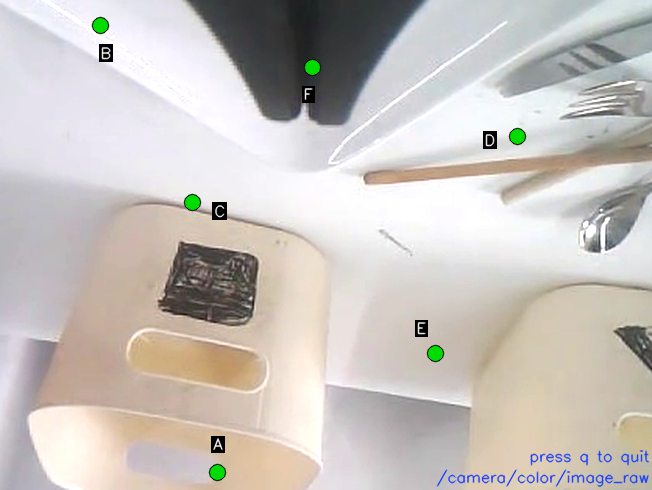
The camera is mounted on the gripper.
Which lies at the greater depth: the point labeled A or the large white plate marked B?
The point labeled A
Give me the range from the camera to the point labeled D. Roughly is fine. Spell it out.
Sixteen inches
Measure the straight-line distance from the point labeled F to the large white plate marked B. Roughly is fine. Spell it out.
Eleven inches
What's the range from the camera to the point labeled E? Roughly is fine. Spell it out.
Twenty-five inches
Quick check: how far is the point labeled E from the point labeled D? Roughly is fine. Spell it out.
Eleven inches
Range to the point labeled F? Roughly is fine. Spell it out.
Four inches
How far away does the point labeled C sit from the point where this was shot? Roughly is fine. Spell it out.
Nineteen inches
